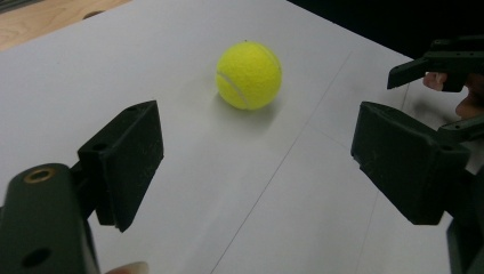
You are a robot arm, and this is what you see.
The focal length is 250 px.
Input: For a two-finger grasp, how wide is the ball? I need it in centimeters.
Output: 6.2
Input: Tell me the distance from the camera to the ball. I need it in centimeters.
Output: 21.9
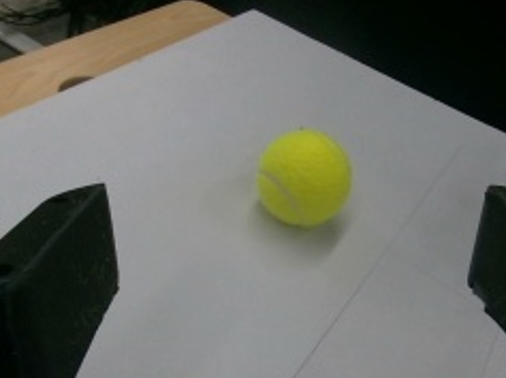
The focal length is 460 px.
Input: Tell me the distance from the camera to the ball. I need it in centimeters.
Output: 29.6
